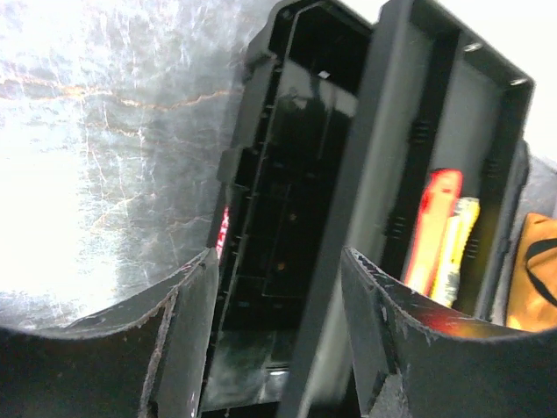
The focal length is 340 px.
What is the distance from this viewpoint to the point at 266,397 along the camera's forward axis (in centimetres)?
37.0

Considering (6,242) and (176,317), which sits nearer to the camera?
(176,317)

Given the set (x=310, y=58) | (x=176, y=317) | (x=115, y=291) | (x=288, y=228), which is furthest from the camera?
(x=288, y=228)

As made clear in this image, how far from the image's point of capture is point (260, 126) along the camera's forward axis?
0.263 m

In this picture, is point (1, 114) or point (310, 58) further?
point (310, 58)

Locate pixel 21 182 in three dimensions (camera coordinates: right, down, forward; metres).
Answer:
(-0.205, -0.021, 0.275)

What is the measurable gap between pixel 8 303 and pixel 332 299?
0.873ft

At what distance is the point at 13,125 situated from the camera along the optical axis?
26.8 cm

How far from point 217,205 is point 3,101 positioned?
7.31 inches

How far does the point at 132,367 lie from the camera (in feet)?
0.209

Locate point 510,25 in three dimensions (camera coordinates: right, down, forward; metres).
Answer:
(0.410, -0.322, 0.595)

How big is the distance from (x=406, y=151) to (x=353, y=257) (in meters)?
0.148

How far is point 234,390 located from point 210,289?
0.884 ft

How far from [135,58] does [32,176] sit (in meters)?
0.132

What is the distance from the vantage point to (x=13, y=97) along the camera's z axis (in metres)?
0.265

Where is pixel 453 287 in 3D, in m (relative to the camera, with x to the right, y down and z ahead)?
(0.142, 0.064, 0.275)

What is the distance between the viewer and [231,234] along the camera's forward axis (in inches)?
10.21

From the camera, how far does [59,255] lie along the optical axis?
0.295m

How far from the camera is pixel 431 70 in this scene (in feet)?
0.800

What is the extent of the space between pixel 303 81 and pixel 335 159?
98 millimetres

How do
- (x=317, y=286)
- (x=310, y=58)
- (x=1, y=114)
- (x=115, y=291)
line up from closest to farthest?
(x=317, y=286), (x=1, y=114), (x=115, y=291), (x=310, y=58)

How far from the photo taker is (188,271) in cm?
11.4

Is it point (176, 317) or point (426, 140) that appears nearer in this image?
point (176, 317)
